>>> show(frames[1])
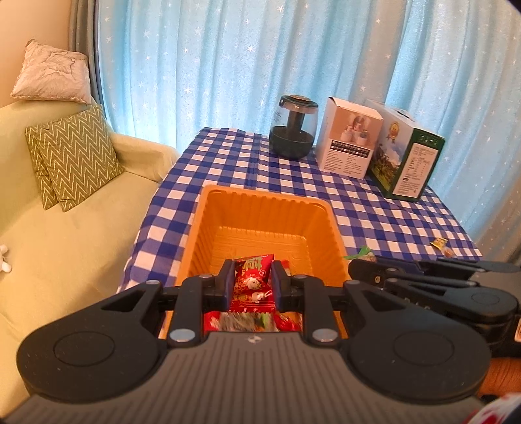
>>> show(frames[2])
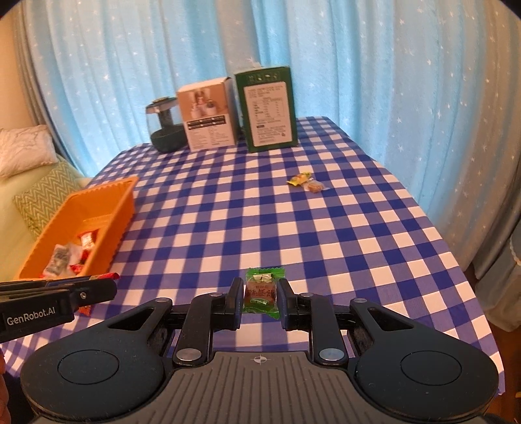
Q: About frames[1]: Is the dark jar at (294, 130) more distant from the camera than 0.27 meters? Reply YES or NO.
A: YES
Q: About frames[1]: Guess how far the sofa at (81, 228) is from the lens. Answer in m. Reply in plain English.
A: The sofa at (81, 228) sits 0.76 meters from the camera.
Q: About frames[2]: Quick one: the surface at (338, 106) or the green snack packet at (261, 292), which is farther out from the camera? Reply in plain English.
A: Of the two, the green snack packet at (261, 292) and the surface at (338, 106), the farther is the surface at (338, 106).
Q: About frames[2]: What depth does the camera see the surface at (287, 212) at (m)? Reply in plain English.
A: The surface at (287, 212) is at a depth of 0.40 meters.
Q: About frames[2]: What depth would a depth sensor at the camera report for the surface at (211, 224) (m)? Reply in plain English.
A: The depth of the surface at (211, 224) is 0.40 meters.
